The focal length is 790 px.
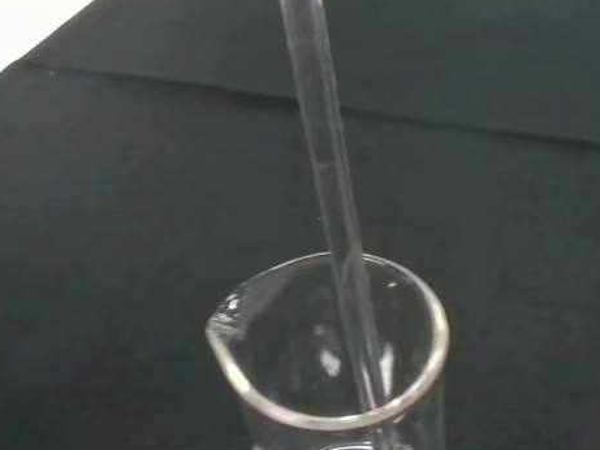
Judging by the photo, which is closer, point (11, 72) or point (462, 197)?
point (462, 197)

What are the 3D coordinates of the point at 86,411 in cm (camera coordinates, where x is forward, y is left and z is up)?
(34.0, 9.2, -8.1)

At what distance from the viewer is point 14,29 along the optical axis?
64.0 centimetres

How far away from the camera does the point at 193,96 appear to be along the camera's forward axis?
1.717 feet

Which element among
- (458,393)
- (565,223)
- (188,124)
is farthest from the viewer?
(188,124)

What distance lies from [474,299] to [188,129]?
221 millimetres

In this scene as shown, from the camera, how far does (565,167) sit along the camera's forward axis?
423 millimetres

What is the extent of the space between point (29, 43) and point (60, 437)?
39.6 centimetres

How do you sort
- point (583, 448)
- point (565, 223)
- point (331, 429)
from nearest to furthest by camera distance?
point (331, 429)
point (583, 448)
point (565, 223)

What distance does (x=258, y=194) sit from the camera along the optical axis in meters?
0.438

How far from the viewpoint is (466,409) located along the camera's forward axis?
0.319m

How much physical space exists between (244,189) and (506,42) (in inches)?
8.21

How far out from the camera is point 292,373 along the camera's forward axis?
0.886ft

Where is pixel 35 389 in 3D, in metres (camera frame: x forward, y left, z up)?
(0.353, 0.118, -0.074)

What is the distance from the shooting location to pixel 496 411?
31.7cm

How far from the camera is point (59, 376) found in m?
0.357

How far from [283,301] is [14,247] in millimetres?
225

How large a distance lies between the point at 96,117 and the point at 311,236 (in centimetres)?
19.3

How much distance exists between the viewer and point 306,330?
0.267 metres

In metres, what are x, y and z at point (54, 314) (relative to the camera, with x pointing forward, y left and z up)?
(0.387, 0.120, -0.044)

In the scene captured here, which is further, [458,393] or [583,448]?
[458,393]

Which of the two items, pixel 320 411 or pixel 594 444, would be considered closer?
pixel 320 411

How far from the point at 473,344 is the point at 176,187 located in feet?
0.638
